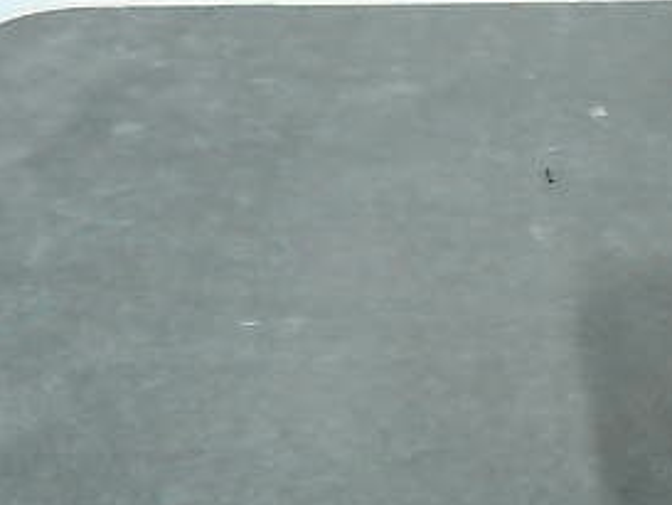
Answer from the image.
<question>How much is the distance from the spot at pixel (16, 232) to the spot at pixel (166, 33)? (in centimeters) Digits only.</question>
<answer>28.2</answer>
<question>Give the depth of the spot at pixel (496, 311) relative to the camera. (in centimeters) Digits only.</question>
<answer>41.0</answer>
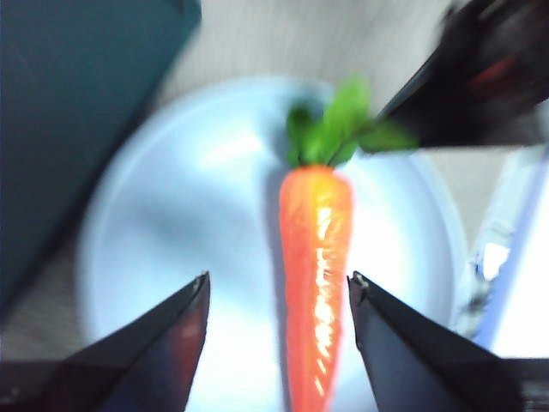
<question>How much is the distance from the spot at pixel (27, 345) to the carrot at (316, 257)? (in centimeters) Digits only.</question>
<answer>16.4</answer>
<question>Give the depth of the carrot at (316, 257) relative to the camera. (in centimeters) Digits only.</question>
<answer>21.3</answer>
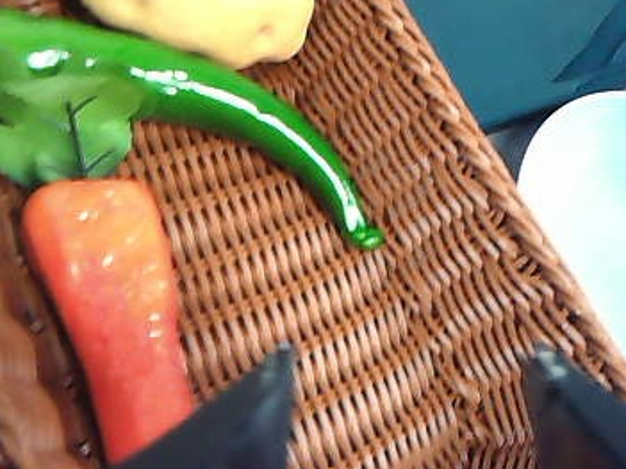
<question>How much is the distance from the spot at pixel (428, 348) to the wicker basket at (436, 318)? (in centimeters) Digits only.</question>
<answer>1.2</answer>
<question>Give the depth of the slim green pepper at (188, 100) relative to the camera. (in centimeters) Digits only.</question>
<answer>30.3</answer>
